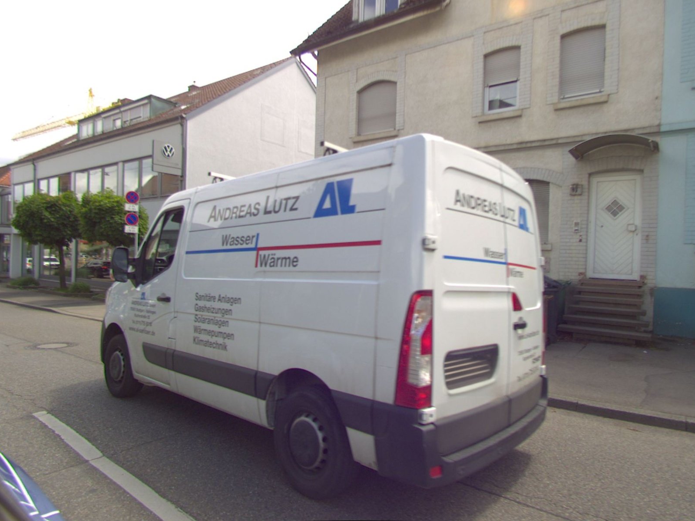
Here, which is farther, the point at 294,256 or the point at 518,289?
the point at 294,256

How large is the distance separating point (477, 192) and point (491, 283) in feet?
1.50

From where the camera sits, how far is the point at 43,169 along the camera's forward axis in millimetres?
27109

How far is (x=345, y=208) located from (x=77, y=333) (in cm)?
868

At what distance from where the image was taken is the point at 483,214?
2.09 m

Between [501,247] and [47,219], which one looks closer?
[501,247]

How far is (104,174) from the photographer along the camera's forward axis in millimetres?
25677

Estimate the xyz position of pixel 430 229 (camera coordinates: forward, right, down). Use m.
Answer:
(2.28, 0.44, -0.16)

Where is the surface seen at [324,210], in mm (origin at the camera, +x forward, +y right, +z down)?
(2852, -144, -319)

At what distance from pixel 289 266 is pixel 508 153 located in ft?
5.20

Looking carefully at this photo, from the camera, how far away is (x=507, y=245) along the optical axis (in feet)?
6.53

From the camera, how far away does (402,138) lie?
2.54m

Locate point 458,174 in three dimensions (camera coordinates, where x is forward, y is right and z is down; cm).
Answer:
(222, 57, -43)

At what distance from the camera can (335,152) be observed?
293 cm

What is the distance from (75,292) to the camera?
18.3 metres

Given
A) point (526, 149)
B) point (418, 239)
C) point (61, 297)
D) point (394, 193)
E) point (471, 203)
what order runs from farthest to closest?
point (61, 297) > point (394, 193) > point (418, 239) > point (471, 203) > point (526, 149)

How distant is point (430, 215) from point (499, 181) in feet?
1.27

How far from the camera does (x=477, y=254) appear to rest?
2.06m

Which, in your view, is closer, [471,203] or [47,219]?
[471,203]

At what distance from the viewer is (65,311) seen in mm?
13109

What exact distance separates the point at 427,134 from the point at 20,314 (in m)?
13.7

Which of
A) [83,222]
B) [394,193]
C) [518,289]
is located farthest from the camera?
[83,222]

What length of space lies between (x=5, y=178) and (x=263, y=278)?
40.0 meters
